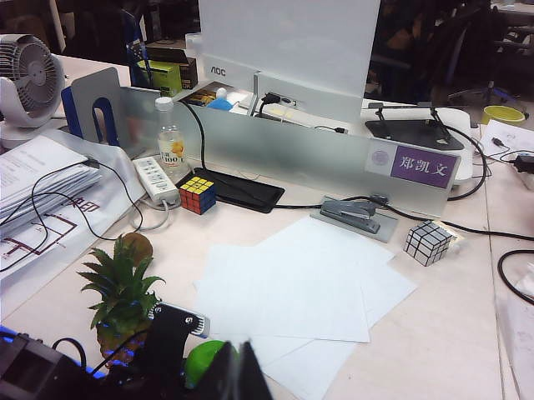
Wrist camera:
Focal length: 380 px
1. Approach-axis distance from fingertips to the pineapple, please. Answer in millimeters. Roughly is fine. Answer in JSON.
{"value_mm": 264}
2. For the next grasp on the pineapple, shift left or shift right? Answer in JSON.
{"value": "left"}
